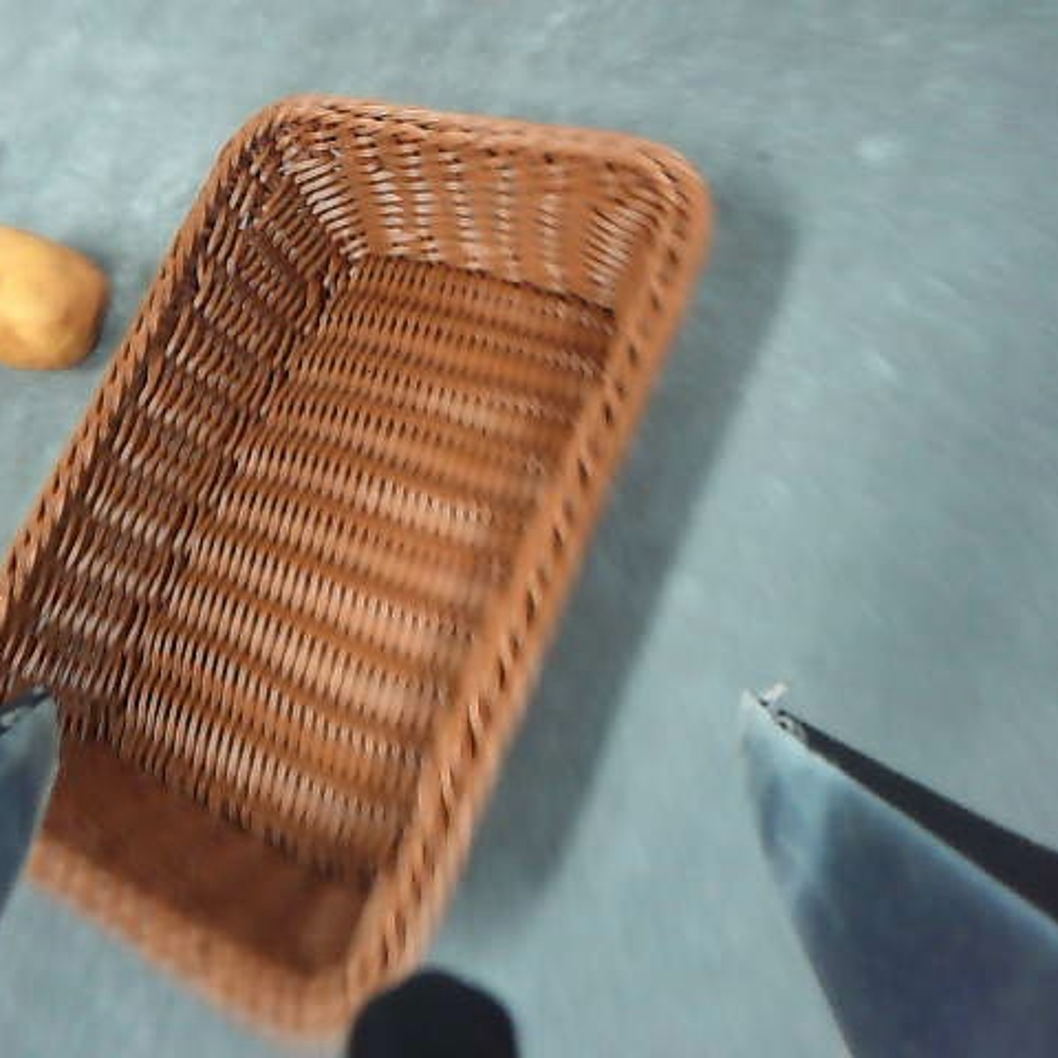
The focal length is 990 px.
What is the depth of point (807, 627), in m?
0.32
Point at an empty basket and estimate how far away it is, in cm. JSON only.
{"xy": [362, 508], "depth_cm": 37.4}
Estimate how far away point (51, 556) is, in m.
0.35
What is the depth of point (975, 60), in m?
0.37
